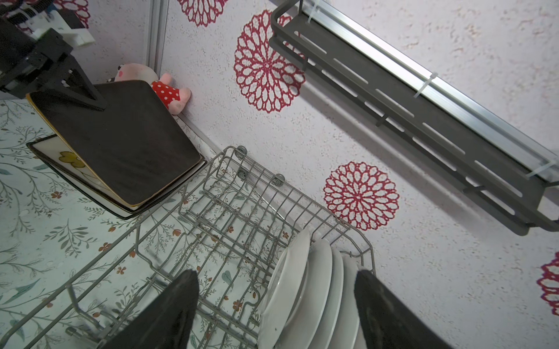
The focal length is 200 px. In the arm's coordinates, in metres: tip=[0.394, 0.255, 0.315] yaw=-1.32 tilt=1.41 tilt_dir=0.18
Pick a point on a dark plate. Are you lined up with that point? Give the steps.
Dark plate: pixel (121, 141)
Spot straight below the gripper: below the image
Offset right in the image ≈ -0.220 m
Offset up in the image ≈ 0.267 m
Image right, in the arm's axes = (cos(yaw), sin(yaw)) = (cos(-1.32), sin(-1.32)) = (0.248, -0.969)
Image up, in the arm's axes = (-sin(yaw), cos(yaw)) = (0.969, 0.248)
Move = offset right · image right + offset up · image up = -0.220 · (0.248, -0.969) + 0.267 · (0.969, 0.248) = (0.204, 0.279) m
Goal = tip + move = (0.394, 0.255) + (0.204, 0.279) = (0.598, 0.534) m
Length of the move = √(0.204² + 0.279²) = 0.346 m
Lined up (within 0.02 m)? 0.346 ≥ 0.02, so no
